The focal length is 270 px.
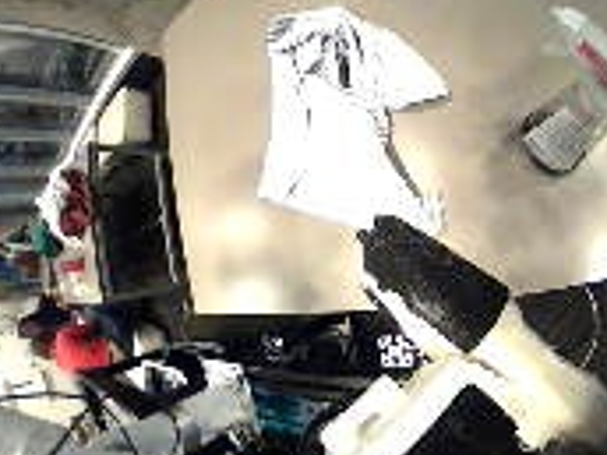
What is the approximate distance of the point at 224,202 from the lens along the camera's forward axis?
1.899 ft

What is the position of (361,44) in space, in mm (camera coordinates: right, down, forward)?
(92, -277, 356)

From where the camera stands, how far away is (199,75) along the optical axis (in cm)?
62.8

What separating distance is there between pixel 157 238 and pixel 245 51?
1.83 meters

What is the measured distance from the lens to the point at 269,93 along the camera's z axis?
19.89 inches

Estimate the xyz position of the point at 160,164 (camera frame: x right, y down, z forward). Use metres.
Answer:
(-0.984, -0.459, 1.681)

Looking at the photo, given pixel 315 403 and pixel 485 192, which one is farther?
pixel 315 403

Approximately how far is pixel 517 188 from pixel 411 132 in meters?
0.17

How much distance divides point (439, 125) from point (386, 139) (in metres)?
0.08

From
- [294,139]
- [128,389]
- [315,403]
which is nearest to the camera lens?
[315,403]

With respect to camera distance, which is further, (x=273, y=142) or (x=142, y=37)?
(x=142, y=37)

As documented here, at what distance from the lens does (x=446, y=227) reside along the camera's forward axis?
0.35 meters

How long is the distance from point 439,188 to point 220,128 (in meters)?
0.47

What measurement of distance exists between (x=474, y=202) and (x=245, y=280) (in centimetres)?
44.4

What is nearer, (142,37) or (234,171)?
(234,171)

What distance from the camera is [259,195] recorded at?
1.696ft

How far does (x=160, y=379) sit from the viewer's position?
2.975ft

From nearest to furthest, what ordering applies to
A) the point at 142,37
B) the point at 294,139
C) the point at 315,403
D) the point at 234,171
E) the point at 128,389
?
the point at 315,403
the point at 294,139
the point at 234,171
the point at 128,389
the point at 142,37

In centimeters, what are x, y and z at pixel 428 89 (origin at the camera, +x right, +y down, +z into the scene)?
(17.8, -19.4, 33.6)

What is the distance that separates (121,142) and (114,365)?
1568 mm

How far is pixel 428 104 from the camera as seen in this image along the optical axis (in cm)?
36.1

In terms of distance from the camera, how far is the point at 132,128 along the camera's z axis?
69.66 inches

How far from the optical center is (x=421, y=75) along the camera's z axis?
0.34 metres
